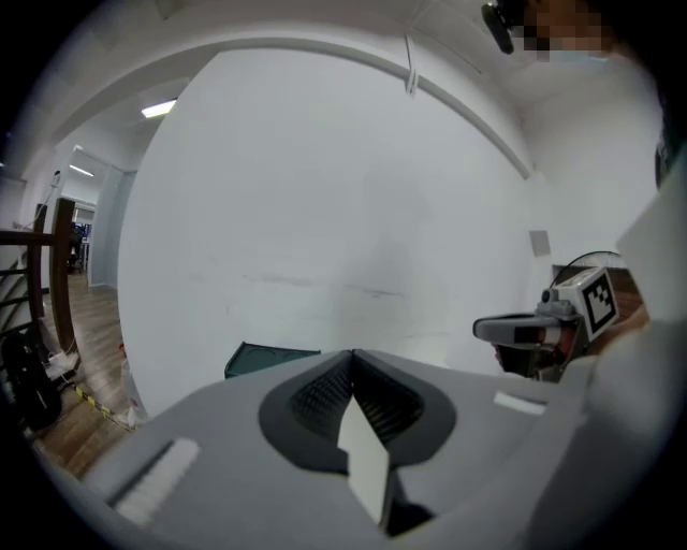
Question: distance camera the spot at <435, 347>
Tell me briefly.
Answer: 587 mm from the camera.

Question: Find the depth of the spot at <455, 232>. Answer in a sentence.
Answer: I'd estimate 571 mm.

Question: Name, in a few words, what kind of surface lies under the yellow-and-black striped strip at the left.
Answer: A wood-look floor

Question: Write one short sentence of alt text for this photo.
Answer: A fisheye view over a grey gripper with black jaws, facing a large plain white surface in a room.

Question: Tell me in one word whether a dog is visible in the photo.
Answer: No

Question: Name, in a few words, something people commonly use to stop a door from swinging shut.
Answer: A rubber door wedge

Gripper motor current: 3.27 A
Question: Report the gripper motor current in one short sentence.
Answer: The gripper motor current is 3.27 A.

